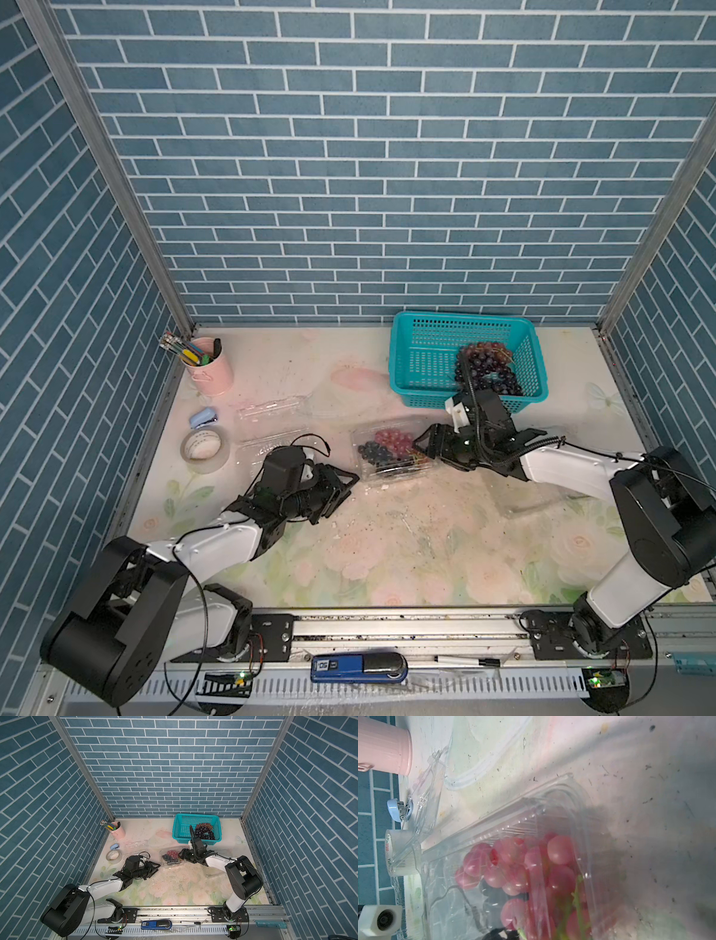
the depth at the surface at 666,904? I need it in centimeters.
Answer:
10.7 cm
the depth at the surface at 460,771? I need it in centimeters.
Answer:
29.7 cm
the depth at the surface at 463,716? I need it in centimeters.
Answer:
29.0 cm
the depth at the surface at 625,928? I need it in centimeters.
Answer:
12.3 cm
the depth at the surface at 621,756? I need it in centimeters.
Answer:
13.0 cm
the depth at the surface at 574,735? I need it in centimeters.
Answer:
15.7 cm
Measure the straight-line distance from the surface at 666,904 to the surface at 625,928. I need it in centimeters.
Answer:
3.1 cm
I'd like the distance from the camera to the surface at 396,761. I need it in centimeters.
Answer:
44.9 cm
